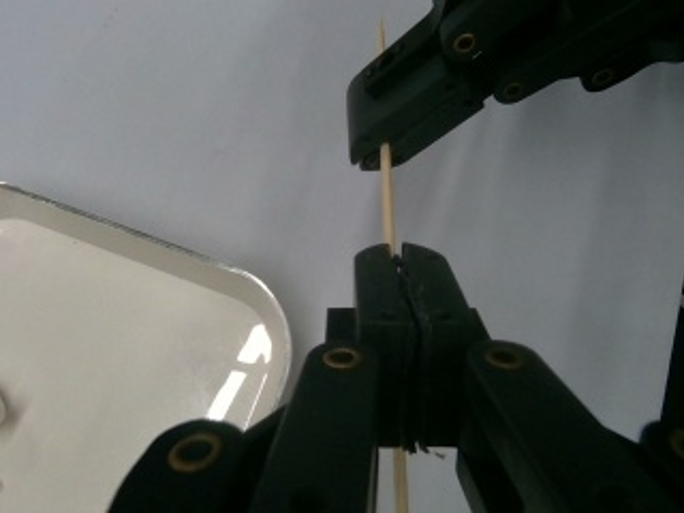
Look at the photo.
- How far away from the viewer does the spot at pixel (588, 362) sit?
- 168 millimetres
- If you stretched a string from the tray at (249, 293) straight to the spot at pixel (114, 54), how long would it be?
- 131 millimetres
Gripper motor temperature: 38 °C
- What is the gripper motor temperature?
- The gripper motor temperature is 38 °C.
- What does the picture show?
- Two black robot grippers hold a thin wooden stick above a pale surface, with a shiny-edged, light-coloured tray to the left.
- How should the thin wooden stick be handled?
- Hold it gently and avoid bending it, since it could snap and its tip looks pointed.
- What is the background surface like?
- A plain, pale grey surface
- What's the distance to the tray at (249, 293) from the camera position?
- 167 millimetres
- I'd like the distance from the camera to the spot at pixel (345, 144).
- 194 millimetres
